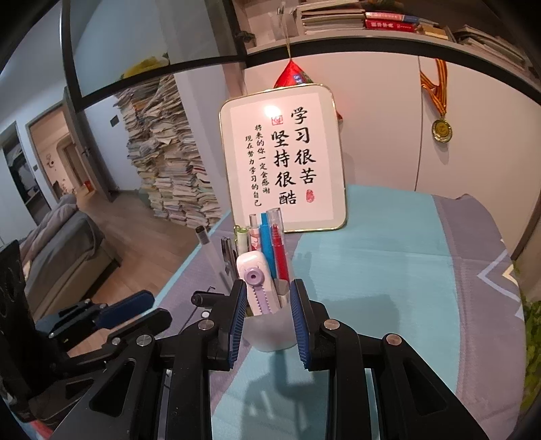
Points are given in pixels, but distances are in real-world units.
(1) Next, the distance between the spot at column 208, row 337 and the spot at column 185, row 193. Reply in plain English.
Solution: Just about 120.9 cm.
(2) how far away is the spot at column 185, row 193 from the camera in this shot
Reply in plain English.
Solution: Around 115.1 cm.
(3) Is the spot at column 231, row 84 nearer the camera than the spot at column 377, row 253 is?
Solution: no
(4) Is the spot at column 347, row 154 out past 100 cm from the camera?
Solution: no
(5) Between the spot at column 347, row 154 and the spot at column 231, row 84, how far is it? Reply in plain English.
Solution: About 41.5 cm, straight-line.
